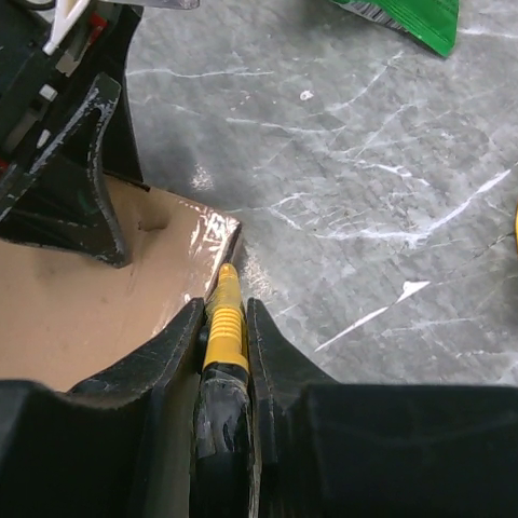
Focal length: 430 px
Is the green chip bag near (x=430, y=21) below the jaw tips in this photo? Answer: No.
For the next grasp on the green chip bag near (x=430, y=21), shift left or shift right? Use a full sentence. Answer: Compared with the jaws, the green chip bag near (x=430, y=21) is off to the right.
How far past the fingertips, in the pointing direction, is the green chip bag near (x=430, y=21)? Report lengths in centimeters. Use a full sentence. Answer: The green chip bag near (x=430, y=21) lies ahead of the gripper tips, along the gripper axis, by 27.7 centimeters.
